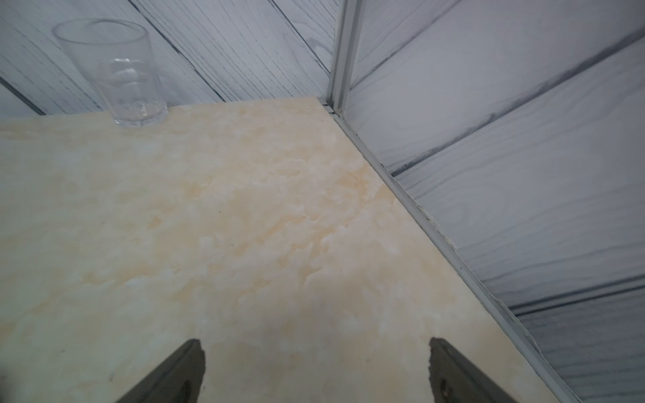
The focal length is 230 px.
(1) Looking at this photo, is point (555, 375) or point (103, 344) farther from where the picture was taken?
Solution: point (555, 375)
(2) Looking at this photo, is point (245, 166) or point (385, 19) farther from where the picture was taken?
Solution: point (385, 19)
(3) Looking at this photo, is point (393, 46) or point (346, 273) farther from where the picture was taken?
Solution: point (393, 46)
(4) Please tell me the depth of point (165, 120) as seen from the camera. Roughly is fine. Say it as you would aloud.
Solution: thirty-one centimetres
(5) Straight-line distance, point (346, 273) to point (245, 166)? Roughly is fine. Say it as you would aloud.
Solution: seventeen centimetres
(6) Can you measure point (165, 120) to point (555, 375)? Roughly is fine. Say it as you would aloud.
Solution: fifty centimetres
